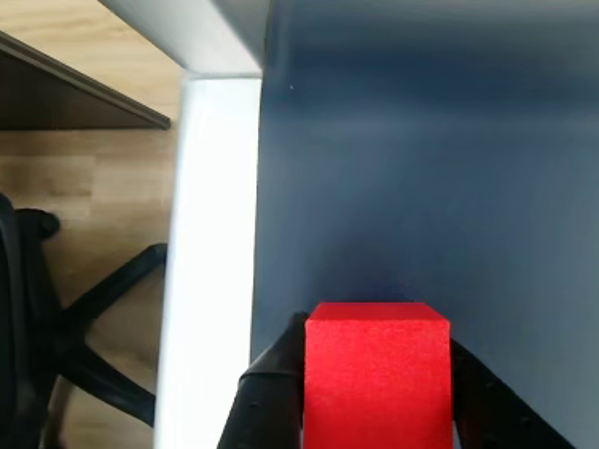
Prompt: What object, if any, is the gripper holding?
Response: The gripper is holding a red block.

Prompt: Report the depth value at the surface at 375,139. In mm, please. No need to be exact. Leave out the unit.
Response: 191

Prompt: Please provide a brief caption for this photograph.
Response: Red block in a gripper above a dark surface

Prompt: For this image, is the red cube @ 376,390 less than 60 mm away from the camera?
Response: no

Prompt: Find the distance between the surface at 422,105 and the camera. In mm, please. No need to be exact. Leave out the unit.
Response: 189

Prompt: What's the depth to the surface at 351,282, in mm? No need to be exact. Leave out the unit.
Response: 190

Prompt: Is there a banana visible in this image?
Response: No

